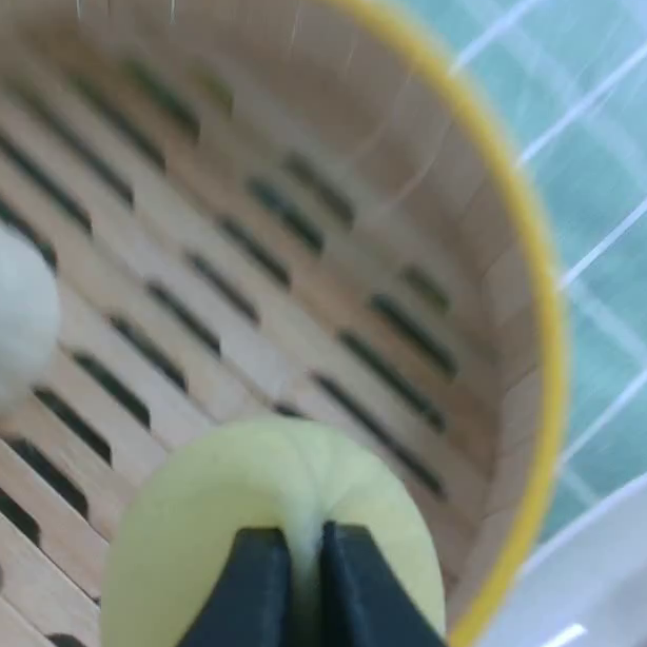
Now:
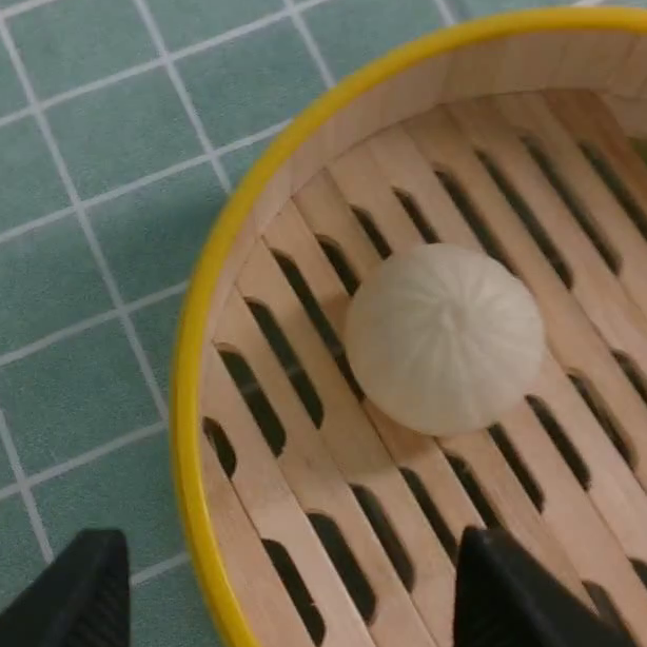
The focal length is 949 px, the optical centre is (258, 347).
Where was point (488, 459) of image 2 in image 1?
[47, 429]
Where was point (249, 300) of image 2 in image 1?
out of view
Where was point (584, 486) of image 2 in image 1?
[145, 424]
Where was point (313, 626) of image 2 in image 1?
out of view
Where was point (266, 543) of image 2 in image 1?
out of view
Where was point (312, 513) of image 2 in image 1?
out of view
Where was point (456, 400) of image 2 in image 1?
out of view
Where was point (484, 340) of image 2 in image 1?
out of view
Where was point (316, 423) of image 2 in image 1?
out of view
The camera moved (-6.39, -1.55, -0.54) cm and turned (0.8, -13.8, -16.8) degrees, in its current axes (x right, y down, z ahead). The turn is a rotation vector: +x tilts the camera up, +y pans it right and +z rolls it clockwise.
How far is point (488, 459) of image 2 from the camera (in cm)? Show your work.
Match in image 1: (47, 429)
Lens distortion: small
With the camera's turn undone = (47, 429) rotated by (-0.8, 13.8, 16.8) degrees = (260, 410)
Disparity in x = 260 − 488 = -228 px
Pixels from centre = 260 − 258 = 2 px
Depth = (focal length × move right − pixels from centre × move ahead) ÷ disparity = (949 × (-6.39) − 2 × (-0.54)) ÷ (-228) = (-6064.11 − (-1.08)) ÷ (-228) = -6063.03 ÷ (-228) = 26.6 cm
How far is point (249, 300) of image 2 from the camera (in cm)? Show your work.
Match in image 1: out of view, so can't triangulate
Estimated depth ≈ 28.5 cm
